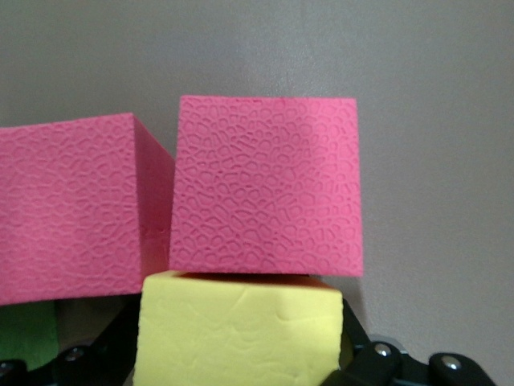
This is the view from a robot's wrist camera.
Before approaching the red block, how far must I move horizontally and vertically to be lined up?
=> right 0.5 inches, up 2.7 inches
